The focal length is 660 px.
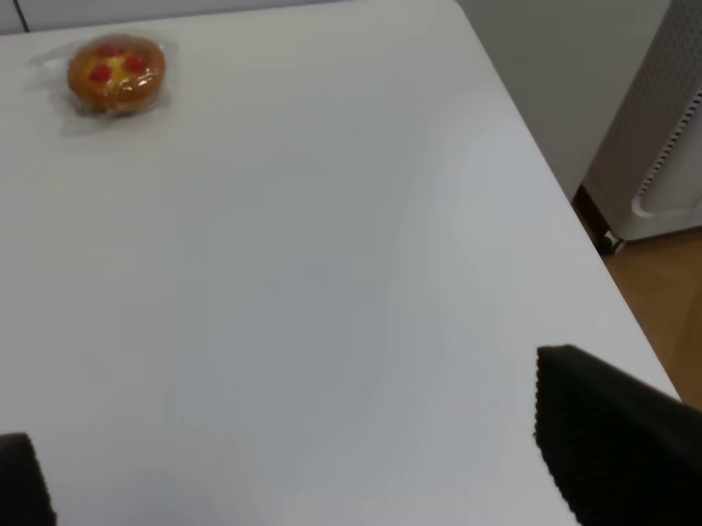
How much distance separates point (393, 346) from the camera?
351 mm

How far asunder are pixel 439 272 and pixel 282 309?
0.093 metres

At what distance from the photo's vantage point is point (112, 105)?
45.8 cm

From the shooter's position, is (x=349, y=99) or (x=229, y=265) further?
(x=349, y=99)

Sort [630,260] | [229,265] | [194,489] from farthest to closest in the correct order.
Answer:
[630,260]
[229,265]
[194,489]

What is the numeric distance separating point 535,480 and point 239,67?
366 millimetres

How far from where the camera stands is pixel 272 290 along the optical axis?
1.227 ft

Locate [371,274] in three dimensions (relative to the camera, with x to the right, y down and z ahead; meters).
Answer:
(0.013, 0.004, 0.382)

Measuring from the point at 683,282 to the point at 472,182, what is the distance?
3.606 feet

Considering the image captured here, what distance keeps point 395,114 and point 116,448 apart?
0.959 ft

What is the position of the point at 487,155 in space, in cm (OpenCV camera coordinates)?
(9.4, -7.6, 45.0)

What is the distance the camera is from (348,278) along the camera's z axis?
0.380 m

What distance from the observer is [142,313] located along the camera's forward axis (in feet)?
1.193

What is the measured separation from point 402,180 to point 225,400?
0.187 m

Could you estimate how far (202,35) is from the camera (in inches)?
21.13

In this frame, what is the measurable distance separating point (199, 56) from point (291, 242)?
8.26 inches

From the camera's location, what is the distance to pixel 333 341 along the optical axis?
353 mm

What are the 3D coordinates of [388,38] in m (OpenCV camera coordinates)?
(0.033, -0.186, 0.539)

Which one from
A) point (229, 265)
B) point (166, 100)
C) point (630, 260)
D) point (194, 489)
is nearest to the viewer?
point (194, 489)

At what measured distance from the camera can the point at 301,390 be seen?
0.334m

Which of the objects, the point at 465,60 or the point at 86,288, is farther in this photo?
the point at 465,60

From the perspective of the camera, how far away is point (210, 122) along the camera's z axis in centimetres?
47.0

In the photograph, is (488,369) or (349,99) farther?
(349,99)
